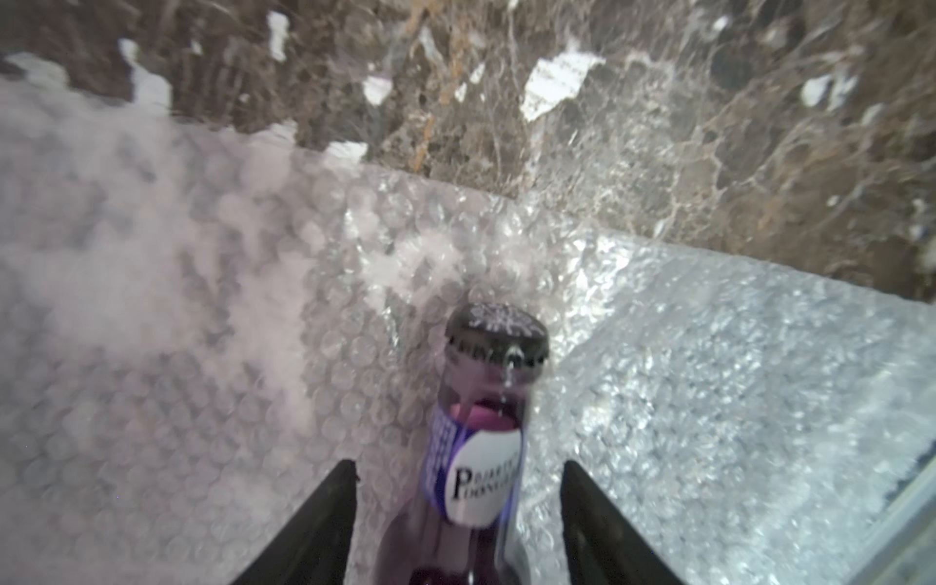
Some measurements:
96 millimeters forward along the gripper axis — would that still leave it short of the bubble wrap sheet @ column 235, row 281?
No.
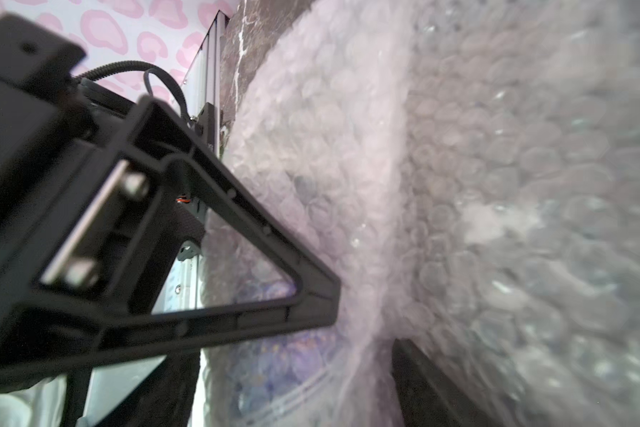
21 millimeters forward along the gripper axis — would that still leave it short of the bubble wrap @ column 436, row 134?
Yes.
